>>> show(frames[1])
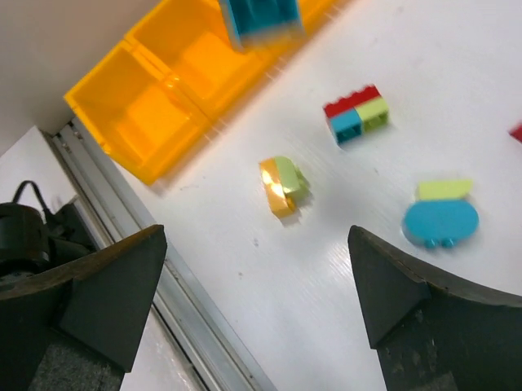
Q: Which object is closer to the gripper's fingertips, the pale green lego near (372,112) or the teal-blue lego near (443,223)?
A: The teal-blue lego.
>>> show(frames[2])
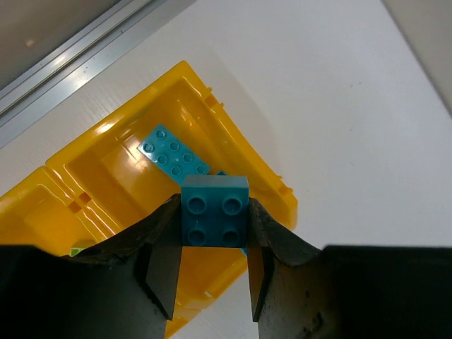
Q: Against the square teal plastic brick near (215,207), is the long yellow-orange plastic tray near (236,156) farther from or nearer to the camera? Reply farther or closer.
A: Farther.
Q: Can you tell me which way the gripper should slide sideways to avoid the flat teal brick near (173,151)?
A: Right.
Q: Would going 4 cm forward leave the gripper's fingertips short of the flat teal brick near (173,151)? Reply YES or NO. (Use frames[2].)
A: YES.
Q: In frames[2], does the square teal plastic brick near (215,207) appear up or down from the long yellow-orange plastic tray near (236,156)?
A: Down.
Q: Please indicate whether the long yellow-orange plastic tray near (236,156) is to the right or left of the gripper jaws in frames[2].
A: Right.
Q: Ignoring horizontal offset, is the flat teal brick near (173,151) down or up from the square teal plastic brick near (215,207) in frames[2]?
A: Up.
